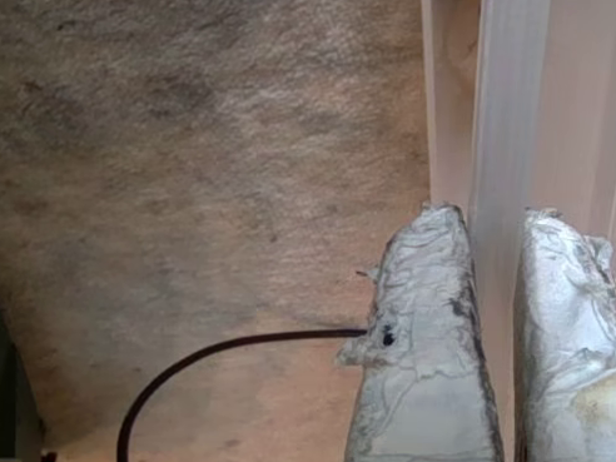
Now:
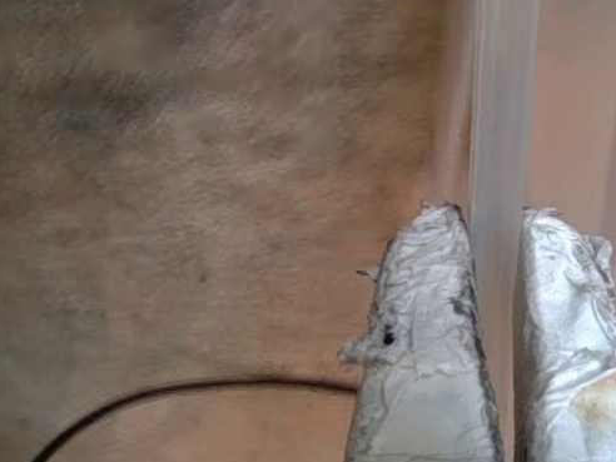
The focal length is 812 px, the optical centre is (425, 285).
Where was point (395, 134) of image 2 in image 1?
[419, 107]
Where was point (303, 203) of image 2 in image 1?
[350, 170]
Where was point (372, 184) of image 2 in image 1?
[406, 151]
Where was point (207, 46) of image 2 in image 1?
[255, 43]
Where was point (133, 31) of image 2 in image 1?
[196, 35]
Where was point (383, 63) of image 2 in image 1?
[401, 47]
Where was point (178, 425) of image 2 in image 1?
[266, 373]
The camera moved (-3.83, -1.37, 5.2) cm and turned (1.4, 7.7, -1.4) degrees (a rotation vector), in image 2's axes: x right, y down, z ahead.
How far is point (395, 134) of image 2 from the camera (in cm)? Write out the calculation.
Match in image 1: (419, 107)
Lens distortion: small
Without the rotation = (419, 107) rotated by (-1.4, -7.7, 1.4) degrees = (314, 125)
Shift in x = 314 - 395 = -81 px
Pixels from centre = 314 - 425 = -111 px
Depth = (focal length × move right - pixels from centre × move ahead) / shift = (812 × (-3.83) - (-111) × 5.2) / (-81) = (-3109.96 - (-577.2)) / (-81) = -2532.76 / (-81) = 31.3 cm
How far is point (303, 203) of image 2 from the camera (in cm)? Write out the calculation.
Match in image 1: (350, 170)
Lens distortion: small
Without the rotation = (350, 170) rotated by (-1.4, -7.7, 1.4) degrees = (241, 185)
Shift in x = 241 - 303 = -62 px
Pixels from centre = 241 - 425 = -184 px
Depth = (focal length × move right - pixels from centre × move ahead) / shift = (812 × (-3.83) - (-184) × 5.2) / (-62) = (-3109.96 - (-956.8)) / (-62) = -2153.16 / (-62) = 34.7 cm
